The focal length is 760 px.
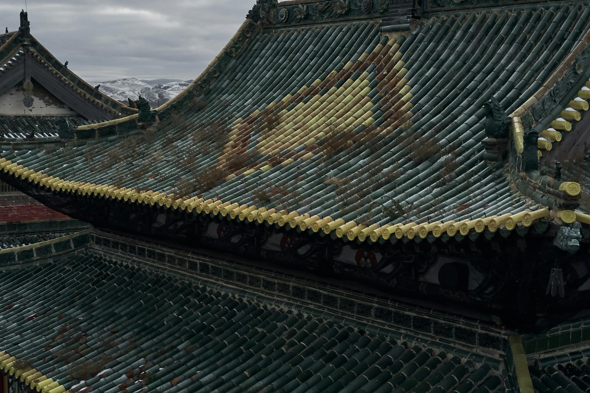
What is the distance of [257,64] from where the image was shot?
15324 mm

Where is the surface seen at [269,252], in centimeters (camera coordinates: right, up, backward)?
(-37, -81, -1100)

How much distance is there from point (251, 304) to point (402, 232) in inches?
174

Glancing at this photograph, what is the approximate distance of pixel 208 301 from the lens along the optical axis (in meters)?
11.8

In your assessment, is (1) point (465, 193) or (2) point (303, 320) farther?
(2) point (303, 320)

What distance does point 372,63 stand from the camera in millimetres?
12954

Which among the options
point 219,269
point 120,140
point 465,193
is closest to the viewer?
point 465,193

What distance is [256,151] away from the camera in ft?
38.9

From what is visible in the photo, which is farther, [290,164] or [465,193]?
[290,164]

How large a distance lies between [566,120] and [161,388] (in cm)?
614

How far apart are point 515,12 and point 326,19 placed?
4.16 m

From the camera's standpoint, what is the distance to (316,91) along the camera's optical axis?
13.1 m

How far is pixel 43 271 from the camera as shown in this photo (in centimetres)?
1491

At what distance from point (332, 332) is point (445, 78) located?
4225 millimetres

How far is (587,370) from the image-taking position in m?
8.92

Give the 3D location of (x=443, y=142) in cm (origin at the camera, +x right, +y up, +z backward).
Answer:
(190, 69, -989)

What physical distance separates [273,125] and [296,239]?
116 inches

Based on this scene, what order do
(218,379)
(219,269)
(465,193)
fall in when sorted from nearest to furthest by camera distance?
(465,193) < (218,379) < (219,269)

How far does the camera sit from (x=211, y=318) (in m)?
11.4

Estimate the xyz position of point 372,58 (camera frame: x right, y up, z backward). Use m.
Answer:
(1.32, 2.35, -13.07)

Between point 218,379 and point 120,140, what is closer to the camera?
point 218,379

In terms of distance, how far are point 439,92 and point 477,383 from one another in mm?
4649

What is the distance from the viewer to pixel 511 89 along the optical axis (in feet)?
34.5
